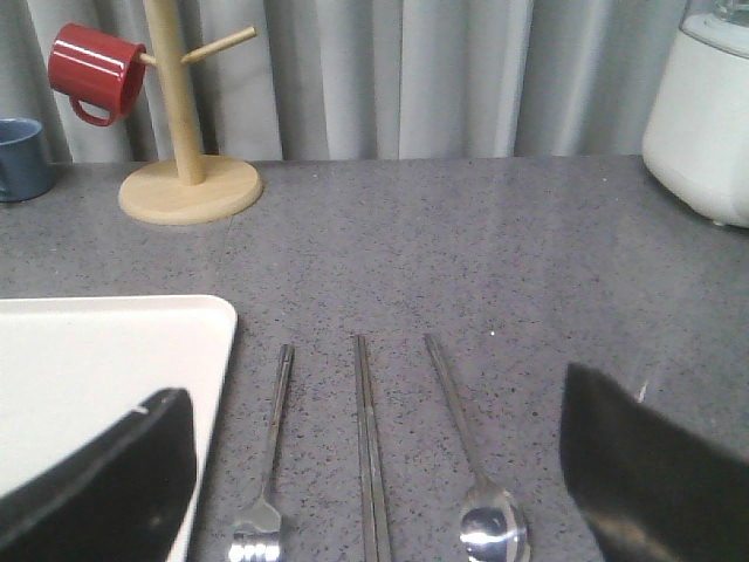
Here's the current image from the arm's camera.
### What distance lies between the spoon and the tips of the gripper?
9.2 inches.

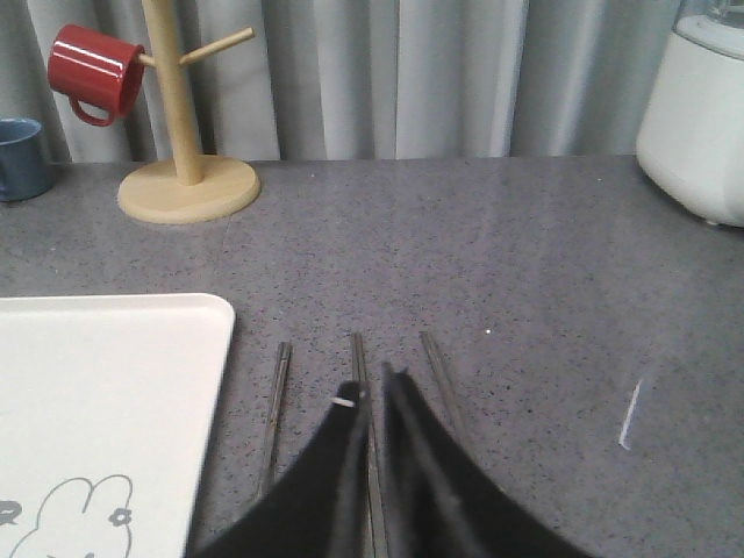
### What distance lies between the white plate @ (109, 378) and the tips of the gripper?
13.3 inches.

